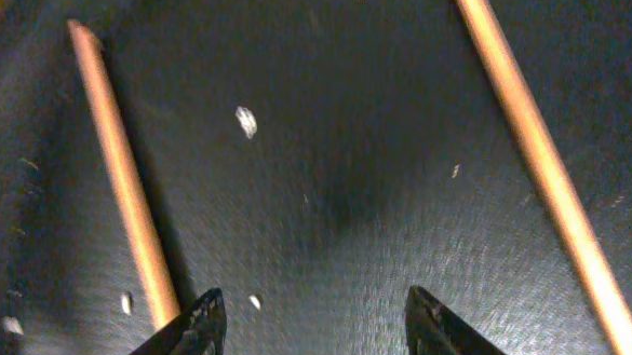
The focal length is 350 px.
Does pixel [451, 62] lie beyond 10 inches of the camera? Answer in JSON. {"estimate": false}
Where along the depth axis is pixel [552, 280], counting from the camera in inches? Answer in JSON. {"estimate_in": 4.8}
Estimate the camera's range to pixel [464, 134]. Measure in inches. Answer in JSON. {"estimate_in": 4.9}
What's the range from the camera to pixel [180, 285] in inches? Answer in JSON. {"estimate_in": 5.2}
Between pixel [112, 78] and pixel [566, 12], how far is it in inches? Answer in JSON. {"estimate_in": 6.7}
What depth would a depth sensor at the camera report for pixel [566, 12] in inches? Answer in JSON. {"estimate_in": 4.9}
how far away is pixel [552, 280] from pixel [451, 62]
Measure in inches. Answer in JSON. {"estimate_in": 3.4}
